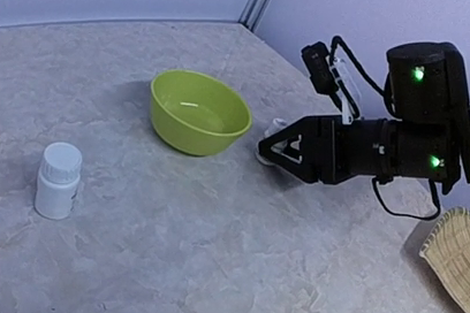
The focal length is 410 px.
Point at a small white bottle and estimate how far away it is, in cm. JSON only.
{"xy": [59, 176], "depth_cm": 28.4}
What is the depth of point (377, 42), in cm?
67.2
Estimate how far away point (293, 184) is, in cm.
46.0
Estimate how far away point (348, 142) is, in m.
0.370
